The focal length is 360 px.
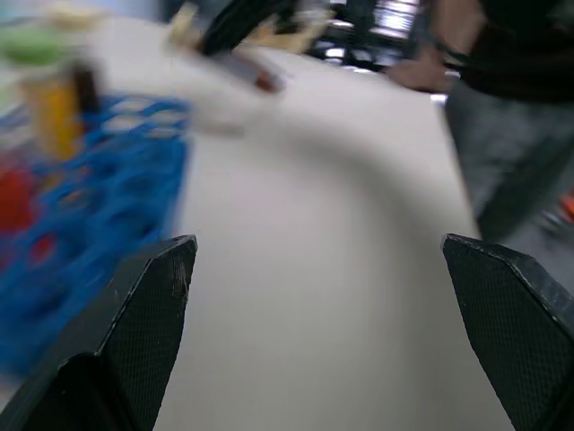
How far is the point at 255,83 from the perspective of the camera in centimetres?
35.6

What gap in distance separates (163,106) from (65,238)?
0.555 feet

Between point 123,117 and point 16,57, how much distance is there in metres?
0.111

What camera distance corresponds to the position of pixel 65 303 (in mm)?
165

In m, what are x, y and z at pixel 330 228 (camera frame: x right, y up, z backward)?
(0.035, -0.009, -0.284)

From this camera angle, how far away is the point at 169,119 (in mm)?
310

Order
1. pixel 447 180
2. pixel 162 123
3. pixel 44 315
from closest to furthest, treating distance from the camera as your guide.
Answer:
pixel 44 315 → pixel 162 123 → pixel 447 180

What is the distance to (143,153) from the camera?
263 mm

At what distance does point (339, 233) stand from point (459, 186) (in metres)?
0.177

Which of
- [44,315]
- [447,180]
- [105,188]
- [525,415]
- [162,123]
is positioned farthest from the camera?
[447,180]

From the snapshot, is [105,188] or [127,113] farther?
[127,113]

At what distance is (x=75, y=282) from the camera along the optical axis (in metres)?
0.170

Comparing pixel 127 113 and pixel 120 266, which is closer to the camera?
pixel 120 266

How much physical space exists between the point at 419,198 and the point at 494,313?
11.02 inches

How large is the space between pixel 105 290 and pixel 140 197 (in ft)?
0.545

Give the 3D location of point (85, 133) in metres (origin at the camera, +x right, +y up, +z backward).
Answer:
(-0.154, 0.064, -0.271)

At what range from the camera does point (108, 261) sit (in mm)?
182

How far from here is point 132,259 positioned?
0.074 meters

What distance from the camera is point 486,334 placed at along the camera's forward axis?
0.080m

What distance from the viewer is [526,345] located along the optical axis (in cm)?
6.6

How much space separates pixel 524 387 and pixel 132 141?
277 mm

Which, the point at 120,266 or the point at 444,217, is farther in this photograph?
the point at 444,217

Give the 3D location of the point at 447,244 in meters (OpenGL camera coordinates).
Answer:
(0.045, -0.008, -0.099)
